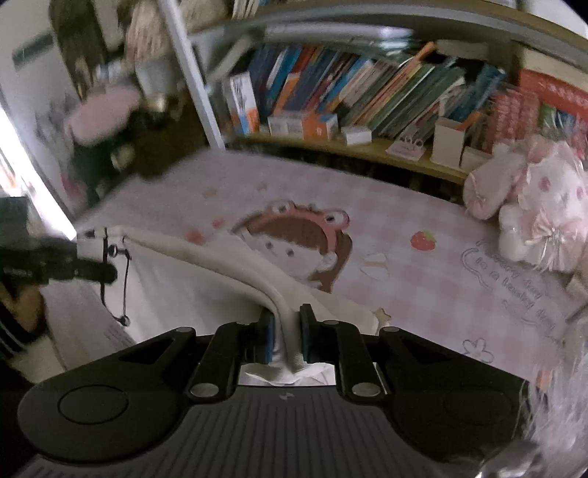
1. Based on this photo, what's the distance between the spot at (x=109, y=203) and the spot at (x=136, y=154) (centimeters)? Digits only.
15.0
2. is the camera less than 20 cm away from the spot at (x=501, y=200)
No.
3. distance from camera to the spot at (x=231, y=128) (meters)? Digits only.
0.644
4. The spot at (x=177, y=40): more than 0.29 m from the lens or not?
Yes.
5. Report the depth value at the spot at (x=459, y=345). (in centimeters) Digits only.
24.2
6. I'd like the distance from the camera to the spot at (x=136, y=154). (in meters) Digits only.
0.615
